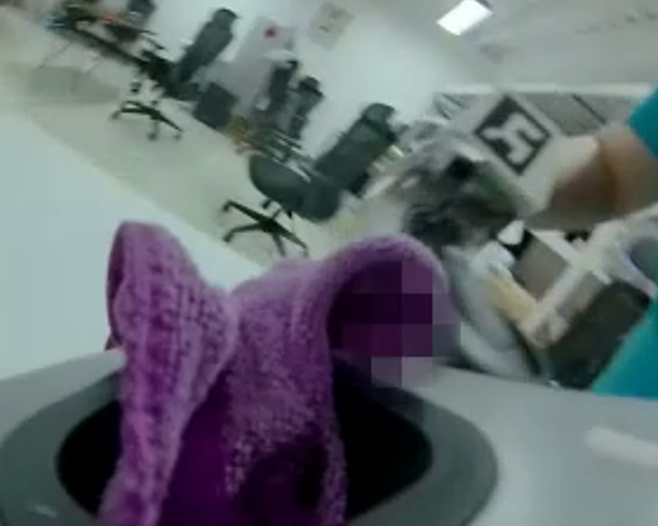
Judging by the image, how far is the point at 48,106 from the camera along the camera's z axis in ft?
6.21

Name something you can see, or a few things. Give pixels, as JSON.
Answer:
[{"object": "cloth", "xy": [252, 444]}]

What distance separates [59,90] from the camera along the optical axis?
7.004 ft

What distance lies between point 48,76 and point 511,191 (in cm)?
352.4

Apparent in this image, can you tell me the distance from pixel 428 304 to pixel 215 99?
4243mm

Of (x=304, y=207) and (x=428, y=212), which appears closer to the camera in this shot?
(x=428, y=212)

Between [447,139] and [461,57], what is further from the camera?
[461,57]

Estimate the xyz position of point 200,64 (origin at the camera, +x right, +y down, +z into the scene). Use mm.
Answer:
(-973, -1583, 2402)

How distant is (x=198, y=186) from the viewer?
2.49 m

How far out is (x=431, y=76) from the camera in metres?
4.52

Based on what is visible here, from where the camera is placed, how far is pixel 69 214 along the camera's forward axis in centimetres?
35.1

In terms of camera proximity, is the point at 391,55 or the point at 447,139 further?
the point at 391,55

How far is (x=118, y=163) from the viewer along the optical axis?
6.691ft

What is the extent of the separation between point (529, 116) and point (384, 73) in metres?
4.82

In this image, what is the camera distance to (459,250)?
0.28 meters

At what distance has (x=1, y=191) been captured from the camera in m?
0.29

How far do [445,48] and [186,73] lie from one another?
3.72m

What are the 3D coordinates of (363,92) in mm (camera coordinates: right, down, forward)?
(543, -2221, 4464)
